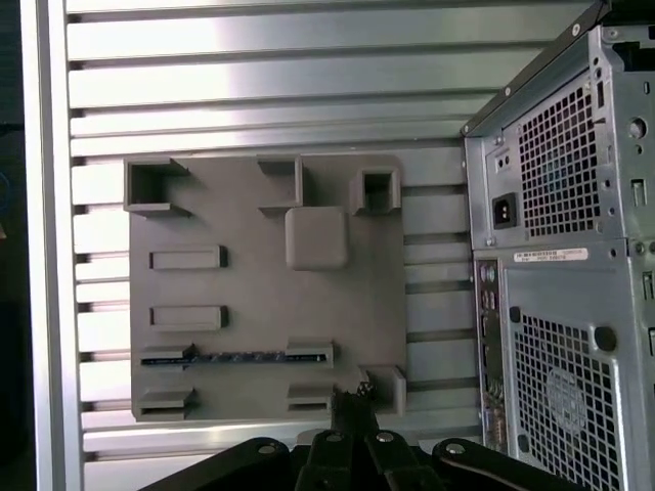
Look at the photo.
Compute the depth of the grey fixture plate at (266, 297) in camera coordinates. Use cm.
Answer:
around 31.9cm
Estimate how far from the lens the surface at (296, 461) is. Use cm.
Answer:
around 11.2cm
Which is farther from the spot the photo was taken from, the surface at (285, 205) or the surface at (484, 50)?
Answer:
the surface at (484, 50)
If I'm looking through this camera, how far away is the surface at (185, 45) (cm)?
Answer:
around 33.0cm
i need the depth for the surface at (138, 231)
Use cm.
Answer:
around 31.9cm
is the camera less than 20cm away from the surface at (244, 412)
True or false?
Answer:
false
From where this photo was taken, how far away is the surface at (486, 53) (cm)?
Answer:
around 33.7cm
